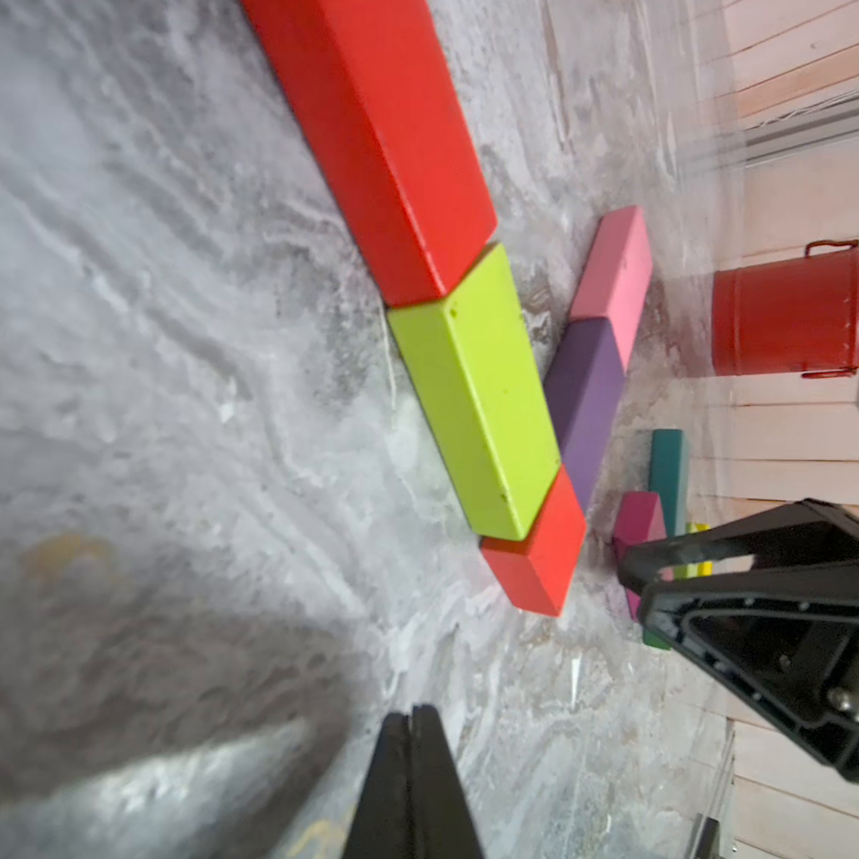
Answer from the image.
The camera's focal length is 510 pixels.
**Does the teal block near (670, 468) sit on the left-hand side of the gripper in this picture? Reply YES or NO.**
NO.

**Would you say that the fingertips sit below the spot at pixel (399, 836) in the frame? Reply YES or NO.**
NO.

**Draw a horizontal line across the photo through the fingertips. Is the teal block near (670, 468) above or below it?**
Above.

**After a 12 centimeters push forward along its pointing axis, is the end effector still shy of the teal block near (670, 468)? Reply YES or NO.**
YES.

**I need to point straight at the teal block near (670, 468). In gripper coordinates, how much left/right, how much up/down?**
Right 13.9 centimeters, down 4.6 centimeters.

